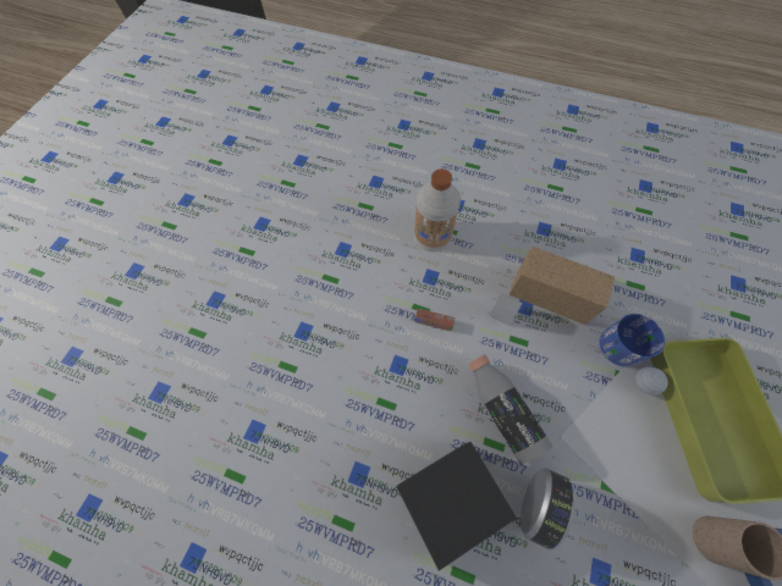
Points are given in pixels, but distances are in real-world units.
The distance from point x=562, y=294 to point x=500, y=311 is 0.094 meters.
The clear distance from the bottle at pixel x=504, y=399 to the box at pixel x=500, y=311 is 0.072 meters.
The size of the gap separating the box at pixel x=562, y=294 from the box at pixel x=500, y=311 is 0.031 meters.
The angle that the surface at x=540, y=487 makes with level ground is 89°.
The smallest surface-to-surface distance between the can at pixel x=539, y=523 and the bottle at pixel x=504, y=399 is 0.015 meters.
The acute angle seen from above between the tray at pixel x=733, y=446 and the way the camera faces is 2°.
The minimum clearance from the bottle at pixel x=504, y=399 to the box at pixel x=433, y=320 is 0.061 meters.
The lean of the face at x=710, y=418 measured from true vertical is 90°.
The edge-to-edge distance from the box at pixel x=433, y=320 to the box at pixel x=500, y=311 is 0.059 meters.
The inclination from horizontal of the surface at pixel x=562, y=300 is 90°.
